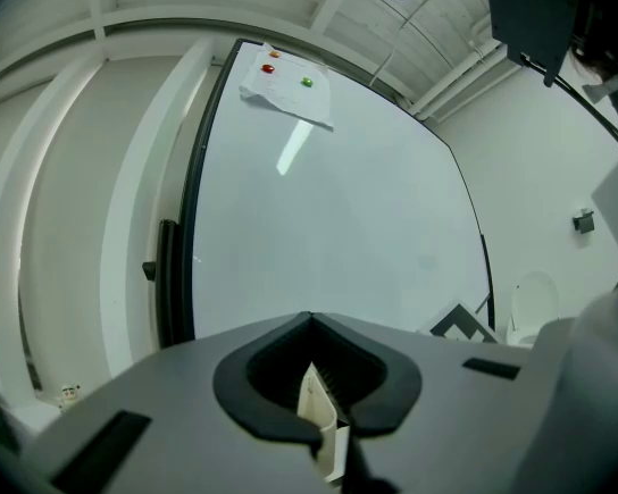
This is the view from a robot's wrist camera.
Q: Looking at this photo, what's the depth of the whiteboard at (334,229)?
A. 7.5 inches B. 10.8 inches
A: B.
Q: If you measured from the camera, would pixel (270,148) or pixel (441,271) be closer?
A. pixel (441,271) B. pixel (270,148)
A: B.
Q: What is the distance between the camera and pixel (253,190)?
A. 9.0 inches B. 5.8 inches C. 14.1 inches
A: A.
